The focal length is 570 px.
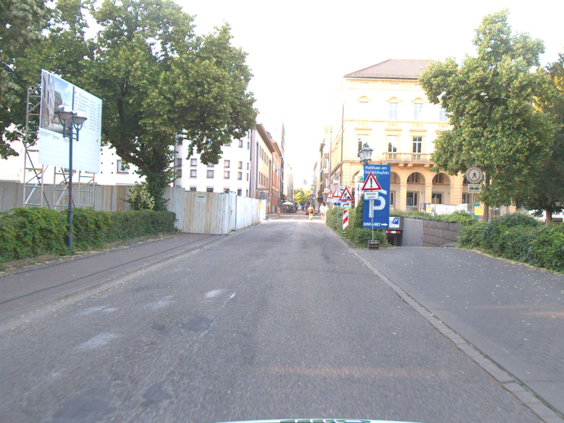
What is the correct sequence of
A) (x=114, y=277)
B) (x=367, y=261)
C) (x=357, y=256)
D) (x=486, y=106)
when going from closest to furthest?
1. (x=114, y=277)
2. (x=367, y=261)
3. (x=357, y=256)
4. (x=486, y=106)

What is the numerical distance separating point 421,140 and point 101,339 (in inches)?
2762

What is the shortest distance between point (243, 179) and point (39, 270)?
56209 mm

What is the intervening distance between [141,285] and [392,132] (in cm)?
6475

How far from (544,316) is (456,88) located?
28.6 meters

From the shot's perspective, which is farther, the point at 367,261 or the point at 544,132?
the point at 544,132

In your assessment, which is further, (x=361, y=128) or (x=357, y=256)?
(x=361, y=128)

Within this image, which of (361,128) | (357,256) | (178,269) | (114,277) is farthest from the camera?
(361,128)

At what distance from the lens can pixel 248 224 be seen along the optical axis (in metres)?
40.9

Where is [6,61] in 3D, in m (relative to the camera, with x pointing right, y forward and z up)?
(-5.40, 11.28, 2.81)

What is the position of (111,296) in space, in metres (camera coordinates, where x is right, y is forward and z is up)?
(-2.99, 10.04, -1.42)

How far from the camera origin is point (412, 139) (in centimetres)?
7305

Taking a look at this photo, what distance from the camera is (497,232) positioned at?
61.9 ft

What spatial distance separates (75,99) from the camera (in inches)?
737

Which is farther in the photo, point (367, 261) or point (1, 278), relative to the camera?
point (367, 261)

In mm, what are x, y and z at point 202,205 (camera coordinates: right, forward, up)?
(-3965, 28620, 275)

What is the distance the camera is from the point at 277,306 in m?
9.06

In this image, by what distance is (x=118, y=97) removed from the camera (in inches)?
931

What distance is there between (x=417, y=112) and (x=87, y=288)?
222ft

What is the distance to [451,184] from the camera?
72.9m

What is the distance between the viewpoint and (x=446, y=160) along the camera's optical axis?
37.5 meters

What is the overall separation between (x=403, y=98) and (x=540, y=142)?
132 ft

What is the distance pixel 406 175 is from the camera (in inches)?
2874
